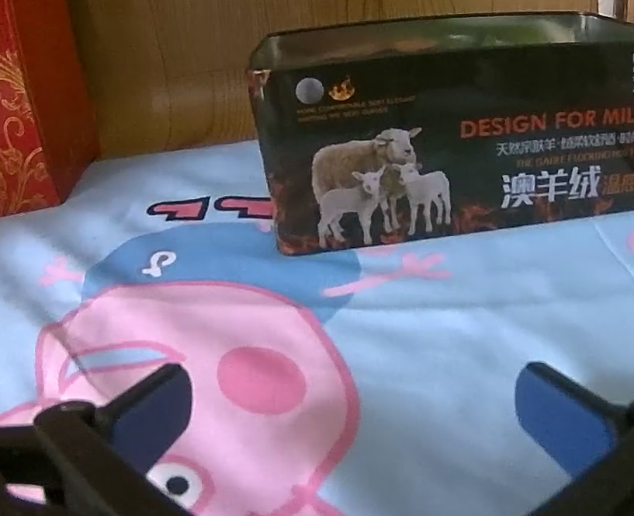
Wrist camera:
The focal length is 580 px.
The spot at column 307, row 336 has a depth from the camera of 8in.
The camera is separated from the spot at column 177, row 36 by 16in.
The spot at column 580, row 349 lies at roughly 7in from the camera.
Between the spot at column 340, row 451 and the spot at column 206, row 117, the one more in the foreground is the spot at column 340, row 451.
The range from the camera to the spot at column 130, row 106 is 17in.
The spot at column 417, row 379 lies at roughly 7in from the camera.
